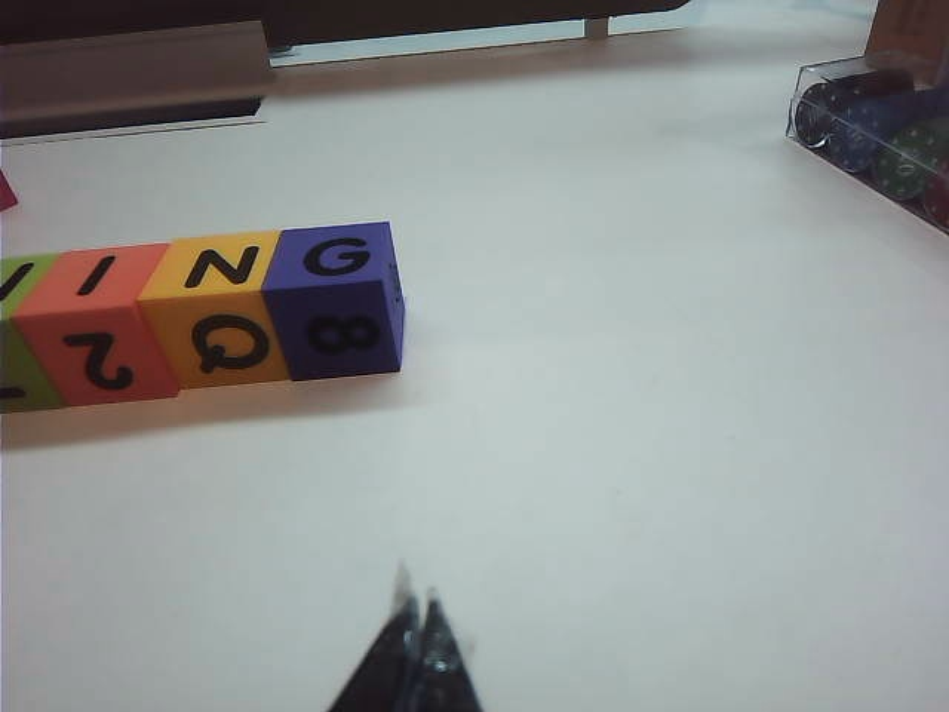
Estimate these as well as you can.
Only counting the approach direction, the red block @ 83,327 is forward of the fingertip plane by 7.4 in.
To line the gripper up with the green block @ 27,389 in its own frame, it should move 8.0 in to the left and 3.7 in down.
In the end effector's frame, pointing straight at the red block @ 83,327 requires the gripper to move down.
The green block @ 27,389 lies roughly 11.5 in from the fingertips.
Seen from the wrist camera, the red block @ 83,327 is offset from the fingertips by 6.6 in to the left.
